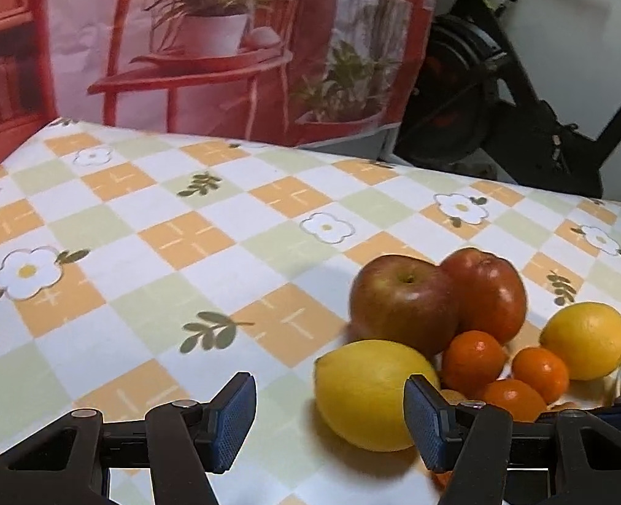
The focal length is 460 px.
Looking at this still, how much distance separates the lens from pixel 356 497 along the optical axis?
0.204 m

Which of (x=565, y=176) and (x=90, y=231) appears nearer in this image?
(x=90, y=231)

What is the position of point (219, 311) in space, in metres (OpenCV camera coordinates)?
(-0.059, 0.037, 0.291)

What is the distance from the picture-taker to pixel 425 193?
46.1cm

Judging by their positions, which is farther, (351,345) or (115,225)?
(115,225)

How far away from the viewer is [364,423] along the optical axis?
200 millimetres

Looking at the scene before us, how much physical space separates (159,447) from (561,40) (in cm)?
163.8

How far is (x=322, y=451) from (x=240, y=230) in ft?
0.638

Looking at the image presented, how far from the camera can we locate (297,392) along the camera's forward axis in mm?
250

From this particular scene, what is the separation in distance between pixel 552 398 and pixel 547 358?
26 millimetres

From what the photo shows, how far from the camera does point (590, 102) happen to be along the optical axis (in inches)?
49.29

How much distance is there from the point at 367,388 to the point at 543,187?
1276mm

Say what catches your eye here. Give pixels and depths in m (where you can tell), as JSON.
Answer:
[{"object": "printed backdrop", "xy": [215, 2], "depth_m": 0.742}, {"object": "exercise bike", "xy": [559, 154]}, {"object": "table", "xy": [123, 260], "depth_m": 0.312}, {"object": "apples", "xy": [402, 303], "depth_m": 0.245}]

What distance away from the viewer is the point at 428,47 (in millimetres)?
1326

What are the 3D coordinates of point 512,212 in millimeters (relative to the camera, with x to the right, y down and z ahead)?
(218, -45, 462)

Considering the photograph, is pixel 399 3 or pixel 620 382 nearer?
pixel 620 382

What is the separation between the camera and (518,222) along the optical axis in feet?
1.471

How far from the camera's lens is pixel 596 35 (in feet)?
3.783
